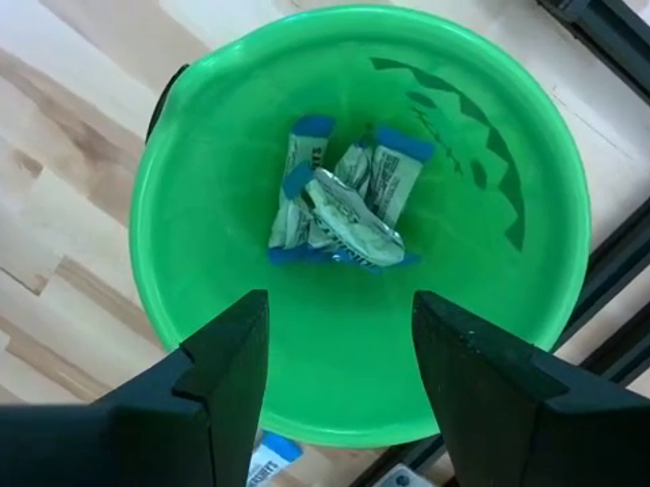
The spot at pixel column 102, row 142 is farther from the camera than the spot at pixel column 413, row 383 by 89 millimetres.
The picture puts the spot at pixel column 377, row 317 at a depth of 249 millimetres.
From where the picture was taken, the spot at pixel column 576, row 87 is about 267 millimetres away.
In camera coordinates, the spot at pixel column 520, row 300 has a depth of 183 millimetres.
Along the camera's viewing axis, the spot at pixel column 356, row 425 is 185 millimetres out.
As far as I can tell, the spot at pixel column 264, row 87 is 166 millimetres from the camera.
